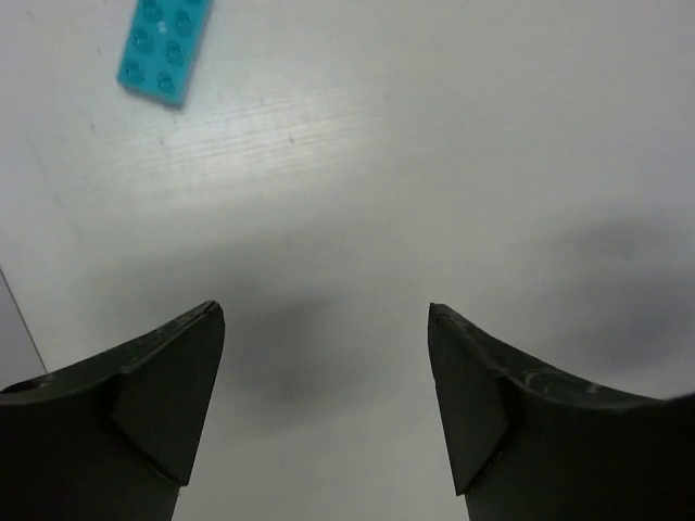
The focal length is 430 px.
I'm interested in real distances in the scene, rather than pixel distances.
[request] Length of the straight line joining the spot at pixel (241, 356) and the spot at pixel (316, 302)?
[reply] 5.8 cm
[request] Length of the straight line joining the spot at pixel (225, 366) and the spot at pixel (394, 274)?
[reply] 12.4 cm
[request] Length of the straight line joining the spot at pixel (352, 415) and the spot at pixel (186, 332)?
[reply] 20.5 cm
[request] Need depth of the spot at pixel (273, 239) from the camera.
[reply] 26.3 cm
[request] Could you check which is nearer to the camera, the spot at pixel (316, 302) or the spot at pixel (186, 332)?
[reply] the spot at pixel (186, 332)
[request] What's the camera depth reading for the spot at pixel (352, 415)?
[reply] 29.3 cm
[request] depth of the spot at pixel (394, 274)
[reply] 28.4 cm
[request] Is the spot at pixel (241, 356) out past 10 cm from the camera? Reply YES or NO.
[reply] YES
